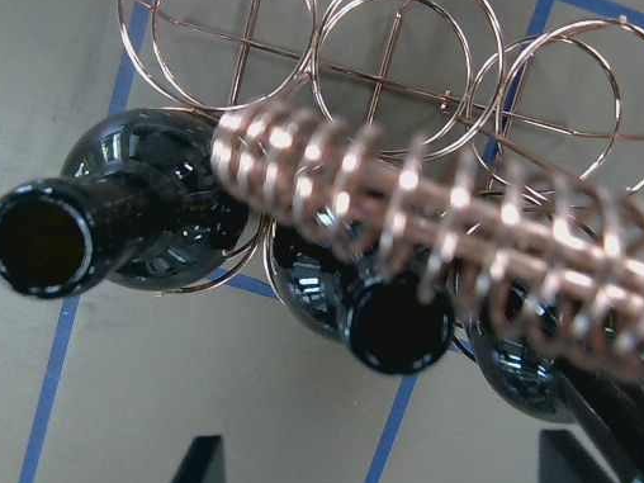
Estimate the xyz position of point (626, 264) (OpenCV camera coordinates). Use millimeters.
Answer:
(75, 6, 141)

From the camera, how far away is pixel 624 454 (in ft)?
0.538

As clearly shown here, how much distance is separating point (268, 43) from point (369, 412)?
259 mm

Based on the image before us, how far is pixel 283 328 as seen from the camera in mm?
403

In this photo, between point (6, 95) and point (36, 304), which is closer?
point (6, 95)

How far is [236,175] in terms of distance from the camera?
6.42 inches

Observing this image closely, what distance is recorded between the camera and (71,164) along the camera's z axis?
0.213 m

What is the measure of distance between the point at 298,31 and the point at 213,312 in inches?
7.57

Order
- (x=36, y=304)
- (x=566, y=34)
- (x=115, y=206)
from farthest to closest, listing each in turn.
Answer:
(x=36, y=304), (x=566, y=34), (x=115, y=206)

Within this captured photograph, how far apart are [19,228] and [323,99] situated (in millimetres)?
262

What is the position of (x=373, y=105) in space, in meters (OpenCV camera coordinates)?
(0.033, -0.086, 0.369)

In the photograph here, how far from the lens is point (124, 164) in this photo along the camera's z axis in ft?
0.628

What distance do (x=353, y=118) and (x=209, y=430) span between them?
0.239 meters

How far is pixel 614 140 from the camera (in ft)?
1.225

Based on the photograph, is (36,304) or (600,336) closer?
(600,336)

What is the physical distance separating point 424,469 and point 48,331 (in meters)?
0.281

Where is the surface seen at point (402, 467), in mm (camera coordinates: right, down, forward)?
(58, 163, 425)

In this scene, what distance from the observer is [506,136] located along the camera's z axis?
0.375 meters

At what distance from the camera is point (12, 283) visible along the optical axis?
0.435 feet

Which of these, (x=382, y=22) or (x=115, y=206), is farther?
(x=382, y=22)

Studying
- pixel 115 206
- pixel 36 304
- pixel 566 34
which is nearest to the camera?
pixel 115 206

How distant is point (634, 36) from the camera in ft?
1.182

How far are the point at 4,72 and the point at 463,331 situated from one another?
341 mm
